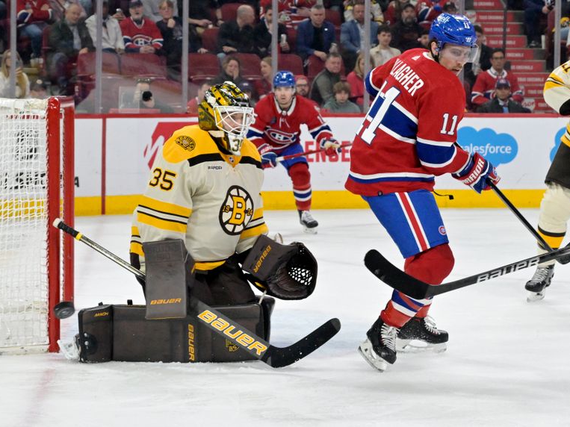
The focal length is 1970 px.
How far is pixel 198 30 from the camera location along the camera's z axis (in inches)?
635

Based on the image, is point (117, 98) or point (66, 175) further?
point (117, 98)

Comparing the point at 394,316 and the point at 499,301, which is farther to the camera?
the point at 499,301

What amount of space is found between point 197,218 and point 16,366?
797 millimetres

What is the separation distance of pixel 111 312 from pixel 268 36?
32.5ft

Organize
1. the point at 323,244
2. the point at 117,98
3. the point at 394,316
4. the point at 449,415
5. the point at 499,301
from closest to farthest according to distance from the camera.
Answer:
the point at 449,415, the point at 394,316, the point at 499,301, the point at 323,244, the point at 117,98

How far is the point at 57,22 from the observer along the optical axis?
15341 millimetres

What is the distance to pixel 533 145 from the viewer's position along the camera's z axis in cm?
1625

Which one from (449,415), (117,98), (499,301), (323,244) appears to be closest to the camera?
(449,415)

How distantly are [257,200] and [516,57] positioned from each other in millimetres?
10895

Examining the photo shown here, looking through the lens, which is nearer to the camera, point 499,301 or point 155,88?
point 499,301

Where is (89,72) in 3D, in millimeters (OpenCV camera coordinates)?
(-1525, -1097, 15326)

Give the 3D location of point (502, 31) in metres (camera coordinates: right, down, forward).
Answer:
(1.94, -1.62, 17.58)

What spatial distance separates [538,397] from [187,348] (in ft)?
4.22

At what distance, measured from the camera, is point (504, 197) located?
7.34m

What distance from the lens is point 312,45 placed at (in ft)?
55.6

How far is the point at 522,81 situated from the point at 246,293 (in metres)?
10.7

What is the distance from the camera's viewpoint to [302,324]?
26.2 feet

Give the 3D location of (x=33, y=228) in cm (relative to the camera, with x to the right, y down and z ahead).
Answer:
(-90, 5, 701)

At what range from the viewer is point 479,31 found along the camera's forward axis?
687 inches

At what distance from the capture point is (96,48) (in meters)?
15.3

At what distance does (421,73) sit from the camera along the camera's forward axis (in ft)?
20.7

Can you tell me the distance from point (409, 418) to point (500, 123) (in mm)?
10964
